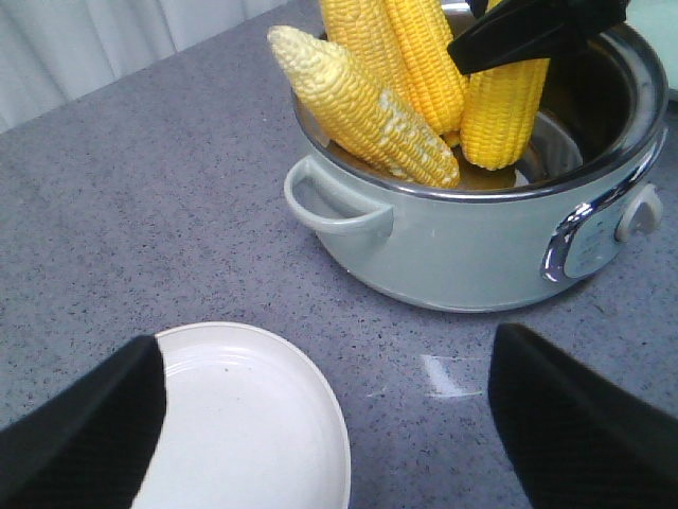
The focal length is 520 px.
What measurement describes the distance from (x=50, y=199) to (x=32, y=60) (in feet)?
0.574

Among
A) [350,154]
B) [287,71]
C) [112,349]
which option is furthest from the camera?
[112,349]

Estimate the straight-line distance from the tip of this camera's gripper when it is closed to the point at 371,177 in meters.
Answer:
0.188

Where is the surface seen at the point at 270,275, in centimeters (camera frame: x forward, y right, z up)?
(42.6, -4.5, -3.5)

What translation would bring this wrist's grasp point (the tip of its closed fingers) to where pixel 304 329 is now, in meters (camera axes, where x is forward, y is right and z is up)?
(0.270, -0.017, -0.043)

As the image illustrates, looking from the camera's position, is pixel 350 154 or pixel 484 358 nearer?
pixel 350 154

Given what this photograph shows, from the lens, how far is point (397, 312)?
391mm

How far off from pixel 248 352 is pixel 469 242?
0.556 feet

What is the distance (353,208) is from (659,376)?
0.226m

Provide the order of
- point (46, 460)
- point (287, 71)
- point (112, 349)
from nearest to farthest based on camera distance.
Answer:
point (46, 460), point (287, 71), point (112, 349)

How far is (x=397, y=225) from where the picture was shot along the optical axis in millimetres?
308

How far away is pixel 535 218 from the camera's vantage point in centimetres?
28.7

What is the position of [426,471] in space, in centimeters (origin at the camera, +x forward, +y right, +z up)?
(31.8, 6.0, -14.5)

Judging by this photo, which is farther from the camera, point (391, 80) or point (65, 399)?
point (391, 80)

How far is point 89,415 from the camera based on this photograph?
3.33 inches

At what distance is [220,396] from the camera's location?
35.5 cm

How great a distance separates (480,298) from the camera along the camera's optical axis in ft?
1.104

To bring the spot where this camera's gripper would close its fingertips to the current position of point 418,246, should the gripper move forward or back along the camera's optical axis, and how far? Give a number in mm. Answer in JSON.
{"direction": "forward", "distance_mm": 193}

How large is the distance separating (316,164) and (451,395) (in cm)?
17.5

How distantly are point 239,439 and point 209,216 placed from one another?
20.9 cm

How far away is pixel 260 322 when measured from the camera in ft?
1.305

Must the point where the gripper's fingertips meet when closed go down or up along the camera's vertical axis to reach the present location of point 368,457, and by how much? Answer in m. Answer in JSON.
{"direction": "down", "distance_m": 0.110}

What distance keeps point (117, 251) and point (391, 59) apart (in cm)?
28.3

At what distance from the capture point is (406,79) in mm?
386

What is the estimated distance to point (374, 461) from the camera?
12.79 inches

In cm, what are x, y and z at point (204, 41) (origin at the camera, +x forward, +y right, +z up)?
(68.5, -15.8, 24.7)

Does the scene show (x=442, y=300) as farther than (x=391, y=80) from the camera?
No
